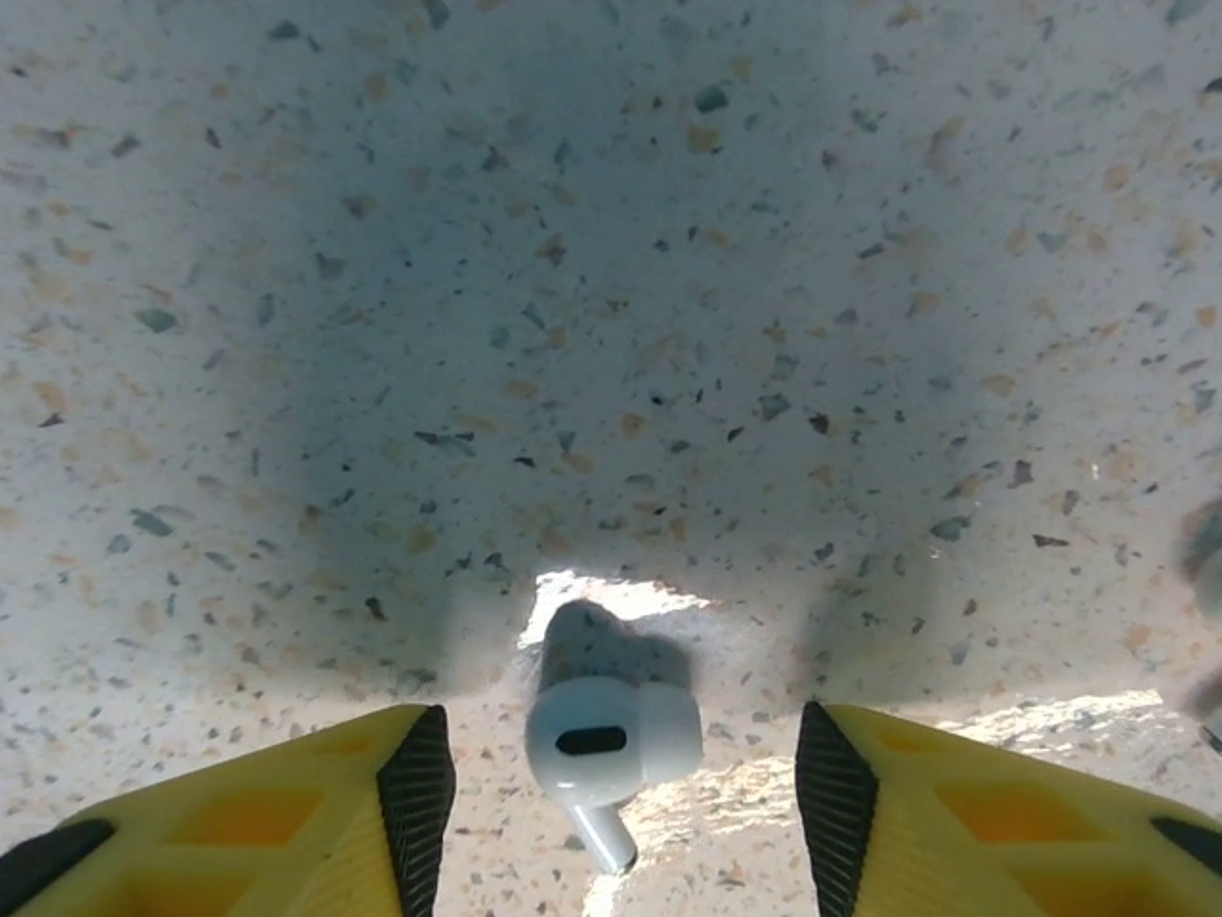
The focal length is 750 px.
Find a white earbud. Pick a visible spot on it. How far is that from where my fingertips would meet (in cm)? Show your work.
Where the fingertips would meet: pixel (624, 744), depth: about 9.3 cm
White earbud: pixel (604, 736), depth: about 8.7 cm
Forward = object depth - fingertip depth = 8.7 - 9.3 = -0.6 cm
Right of the fingertips: about -0.2 cm
Down from the fingertips: about -0.3 cm
Total distance = sqrt(forward^2 + right^2 + down^2) = sqrt((-0.6)^2 + (-0.2)^2 + (-0.3)^2) = 0.7 cm
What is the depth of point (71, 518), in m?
0.09
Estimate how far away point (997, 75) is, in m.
0.07
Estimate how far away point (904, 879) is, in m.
0.06
